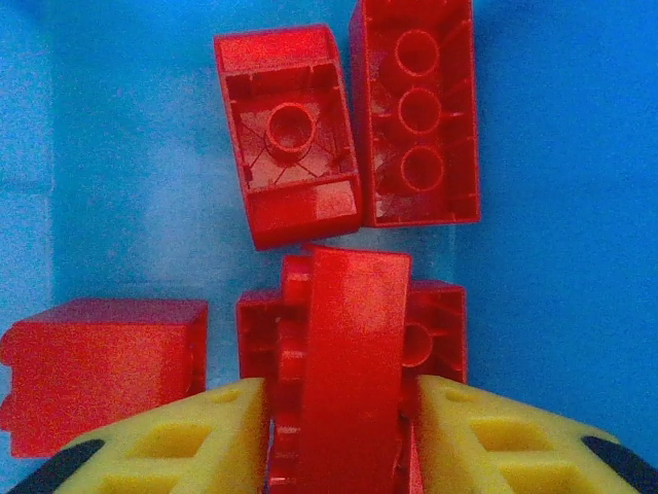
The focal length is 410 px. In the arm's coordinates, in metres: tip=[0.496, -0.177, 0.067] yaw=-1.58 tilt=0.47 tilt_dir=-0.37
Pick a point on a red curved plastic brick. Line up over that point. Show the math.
Red curved plastic brick: pixel (350, 350)
Going straight down, the gripper lands at: (339, 399)
Gap right in the image ≈ -0.001 m
Gap up in the image ≈ 0.015 m
Image right, in the arm's axes = (cos(yaw), sin(yaw)) = (cos(-1.58), sin(-1.58)) = (-0.009, -1.000)
Image up, in the arm's axes = (-sin(yaw), cos(yaw)) = (1.000, -0.009)
Move = gap right × image right + gap up × image up = -0.001 × (-0.009, -1.000) + 0.015 × (1.000, -0.009) = (0.015, 0.001) m
Target = tip + move = (0.496, -0.177) + (0.015, 0.001) = (0.511, -0.176) m
Length of the move = √(0.015² + 0.001²) = 0.015 m
Lined up before moving (within 0.02 m)? 0.015 < 0.02, so yes
